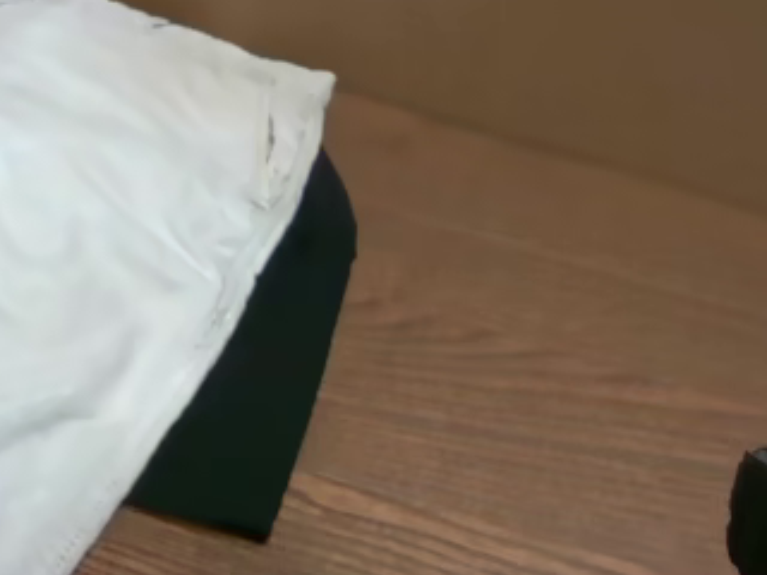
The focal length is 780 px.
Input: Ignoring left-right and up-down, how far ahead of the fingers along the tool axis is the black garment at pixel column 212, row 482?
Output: Approximately 13.9 cm
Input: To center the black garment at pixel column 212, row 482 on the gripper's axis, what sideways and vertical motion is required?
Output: Left by 5.7 cm, down by 14.5 cm
